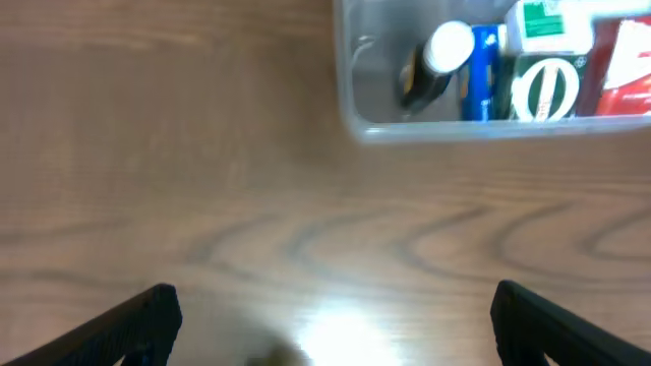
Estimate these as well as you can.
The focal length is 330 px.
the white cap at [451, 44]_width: 3 centimeters.
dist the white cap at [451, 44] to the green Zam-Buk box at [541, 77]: 10 centimeters.
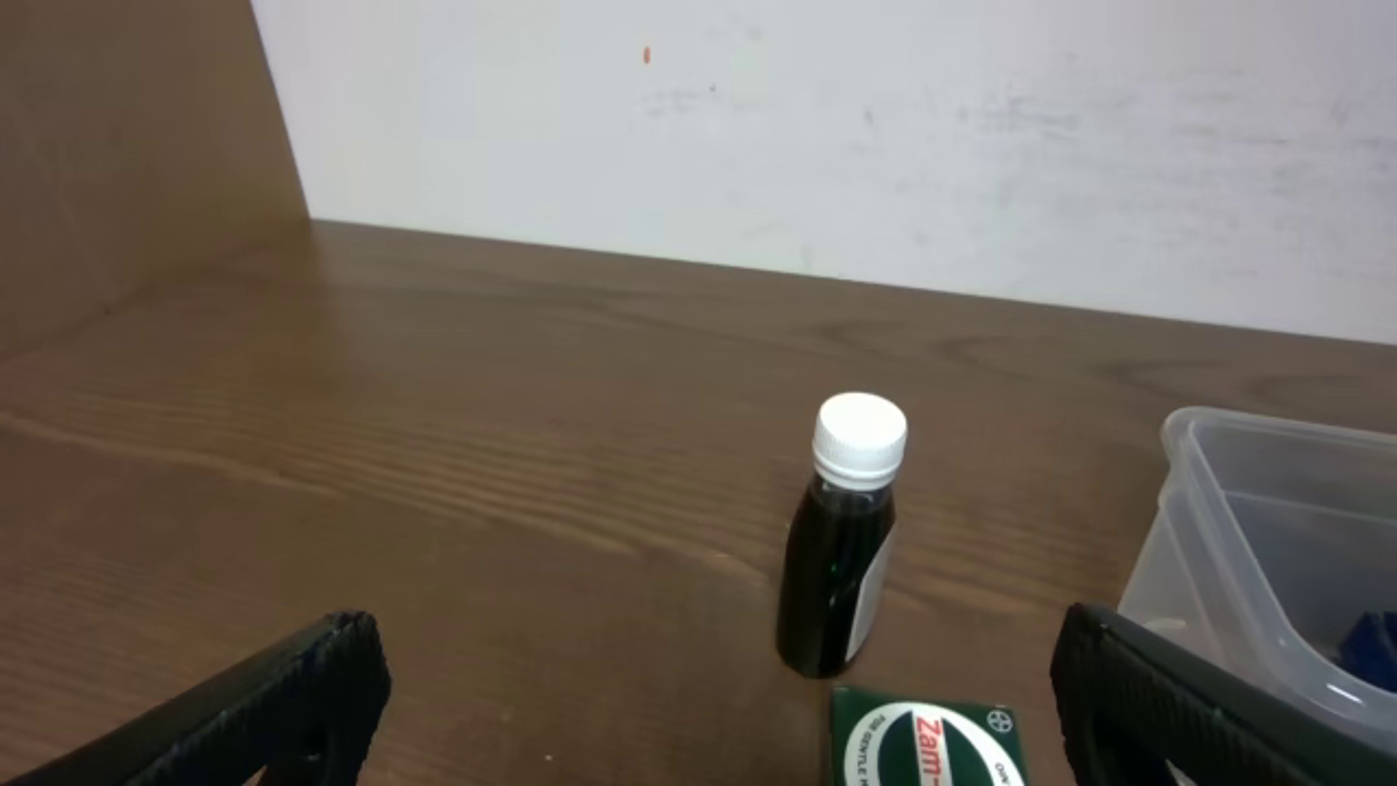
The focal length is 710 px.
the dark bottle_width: 3 centimeters.
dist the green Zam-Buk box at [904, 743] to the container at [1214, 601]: 10 centimeters.
